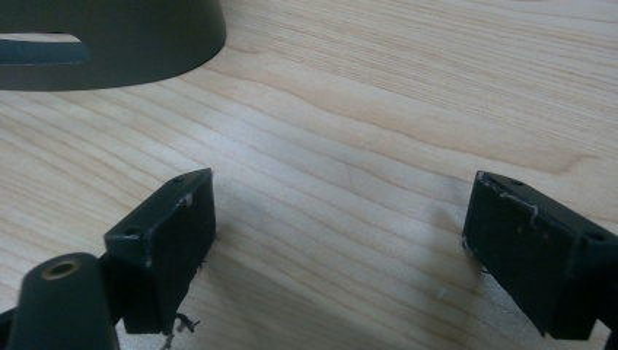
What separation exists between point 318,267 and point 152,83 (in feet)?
0.44

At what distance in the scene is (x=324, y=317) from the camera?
12.4cm

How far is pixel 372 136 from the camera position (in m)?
0.16

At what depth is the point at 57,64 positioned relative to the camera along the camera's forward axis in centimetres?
16.0

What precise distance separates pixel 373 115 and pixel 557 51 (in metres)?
0.12

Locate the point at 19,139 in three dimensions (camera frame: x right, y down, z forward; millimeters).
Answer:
(-148, -18, 161)

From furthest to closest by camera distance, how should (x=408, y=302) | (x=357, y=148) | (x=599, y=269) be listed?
(x=357, y=148), (x=408, y=302), (x=599, y=269)

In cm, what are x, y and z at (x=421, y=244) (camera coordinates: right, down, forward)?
(4.8, 3.0, 13.5)

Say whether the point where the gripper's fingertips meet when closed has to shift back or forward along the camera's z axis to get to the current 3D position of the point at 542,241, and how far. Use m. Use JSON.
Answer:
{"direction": "back", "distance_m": 0.040}

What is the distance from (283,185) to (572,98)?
15.8cm

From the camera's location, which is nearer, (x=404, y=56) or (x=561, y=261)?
(x=561, y=261)

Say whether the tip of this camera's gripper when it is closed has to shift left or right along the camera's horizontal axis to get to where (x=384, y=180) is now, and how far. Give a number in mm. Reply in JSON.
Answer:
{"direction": "right", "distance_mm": 26}

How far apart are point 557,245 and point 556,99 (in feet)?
0.44

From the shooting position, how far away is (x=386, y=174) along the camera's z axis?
0.488 ft

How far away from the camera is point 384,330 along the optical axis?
0.12 meters

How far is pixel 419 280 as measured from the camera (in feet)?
0.42

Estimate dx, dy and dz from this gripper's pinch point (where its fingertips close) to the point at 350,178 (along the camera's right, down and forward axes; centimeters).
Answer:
(1.1, -0.5, 3.6)

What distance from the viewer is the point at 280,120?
163 millimetres

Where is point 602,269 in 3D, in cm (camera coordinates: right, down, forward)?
(6.1, 2.0, 6.6)

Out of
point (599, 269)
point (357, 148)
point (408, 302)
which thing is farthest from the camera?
point (357, 148)

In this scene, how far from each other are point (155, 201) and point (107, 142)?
0.10 metres

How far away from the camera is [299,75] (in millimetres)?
176

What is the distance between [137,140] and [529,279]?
168 millimetres

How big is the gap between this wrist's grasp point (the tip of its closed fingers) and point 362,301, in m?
0.05

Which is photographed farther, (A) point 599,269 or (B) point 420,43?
(B) point 420,43

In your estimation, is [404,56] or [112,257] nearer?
[112,257]

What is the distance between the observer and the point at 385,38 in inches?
7.37
